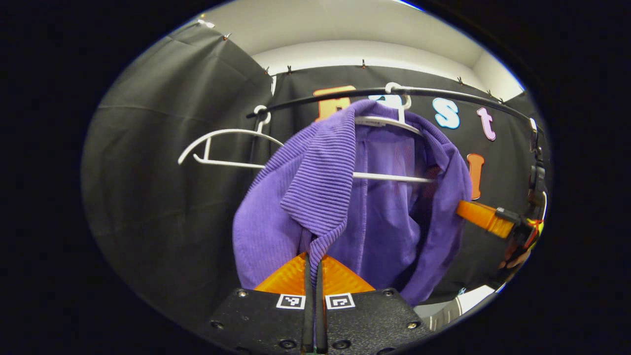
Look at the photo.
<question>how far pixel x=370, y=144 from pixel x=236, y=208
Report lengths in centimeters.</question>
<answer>70.1</answer>
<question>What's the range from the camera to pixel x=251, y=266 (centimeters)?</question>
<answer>11.0</answer>
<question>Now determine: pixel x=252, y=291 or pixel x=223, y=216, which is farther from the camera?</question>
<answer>pixel x=223, y=216</answer>
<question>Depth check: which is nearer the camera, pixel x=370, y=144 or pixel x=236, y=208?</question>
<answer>pixel x=370, y=144</answer>
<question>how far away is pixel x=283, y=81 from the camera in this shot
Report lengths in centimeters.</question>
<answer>100.0</answer>
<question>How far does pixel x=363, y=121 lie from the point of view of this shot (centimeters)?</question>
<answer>19.9</answer>
